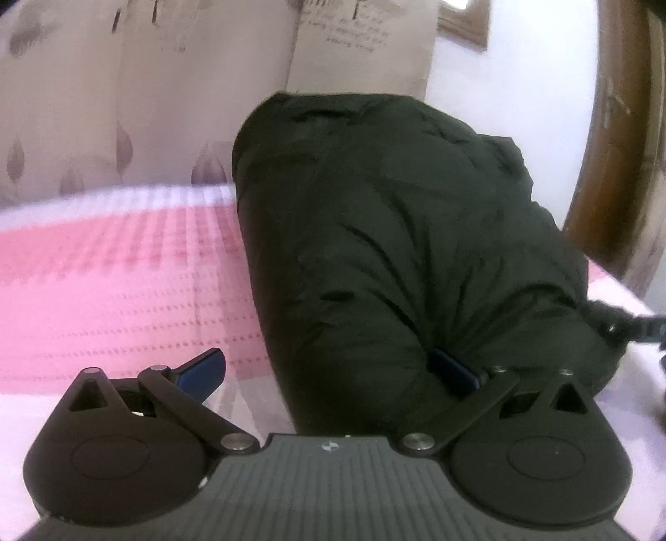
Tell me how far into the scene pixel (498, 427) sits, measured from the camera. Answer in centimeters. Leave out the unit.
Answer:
6
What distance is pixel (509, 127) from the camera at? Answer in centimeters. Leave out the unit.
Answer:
53
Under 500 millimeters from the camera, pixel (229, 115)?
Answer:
Yes
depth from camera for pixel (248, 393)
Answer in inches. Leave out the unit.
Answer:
7
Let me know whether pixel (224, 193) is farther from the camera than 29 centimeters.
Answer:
Yes
